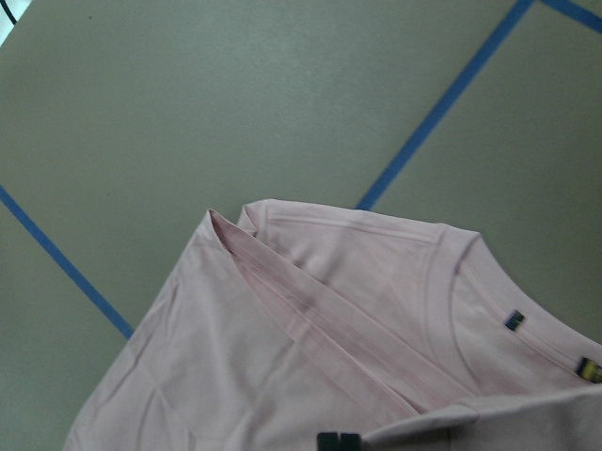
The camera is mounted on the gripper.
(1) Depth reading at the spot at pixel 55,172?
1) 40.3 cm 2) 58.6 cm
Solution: 1
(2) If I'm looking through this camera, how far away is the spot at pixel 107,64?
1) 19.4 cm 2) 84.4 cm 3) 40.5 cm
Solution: 3
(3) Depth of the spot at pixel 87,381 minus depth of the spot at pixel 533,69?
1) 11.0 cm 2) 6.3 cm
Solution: 2
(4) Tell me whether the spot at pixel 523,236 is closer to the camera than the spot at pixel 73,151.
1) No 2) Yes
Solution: 2
